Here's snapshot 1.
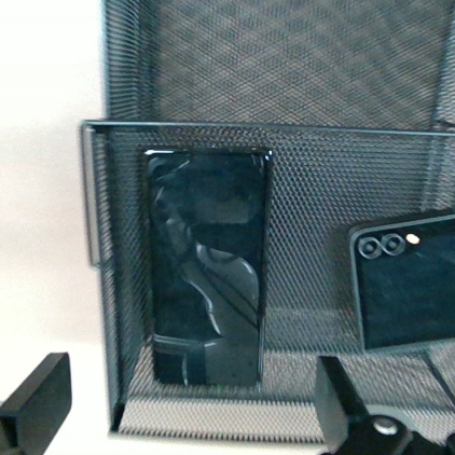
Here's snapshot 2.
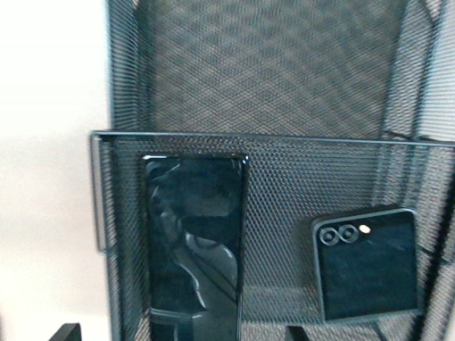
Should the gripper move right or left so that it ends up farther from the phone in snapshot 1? left
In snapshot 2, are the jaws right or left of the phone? left
